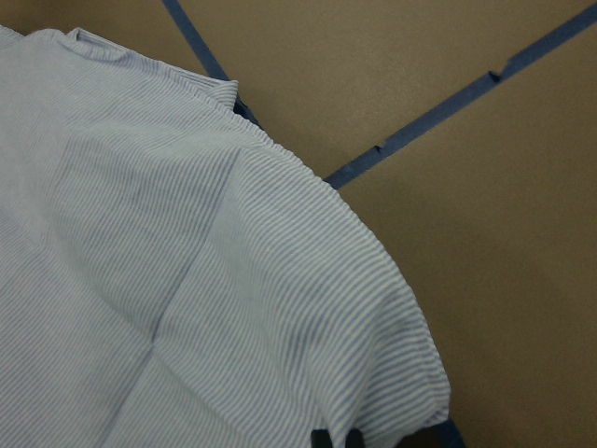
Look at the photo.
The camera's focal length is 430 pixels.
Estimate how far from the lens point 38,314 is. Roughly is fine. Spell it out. Twenty-five centimetres
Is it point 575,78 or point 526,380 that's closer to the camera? Point 526,380
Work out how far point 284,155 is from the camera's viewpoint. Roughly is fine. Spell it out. Twenty centimetres
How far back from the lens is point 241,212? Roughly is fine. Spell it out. Nineteen centimetres
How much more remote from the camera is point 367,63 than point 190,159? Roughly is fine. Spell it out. Five centimetres
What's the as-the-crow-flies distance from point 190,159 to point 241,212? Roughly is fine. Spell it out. Five centimetres
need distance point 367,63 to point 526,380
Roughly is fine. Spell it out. Nineteen centimetres
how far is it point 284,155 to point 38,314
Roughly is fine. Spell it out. Seventeen centimetres
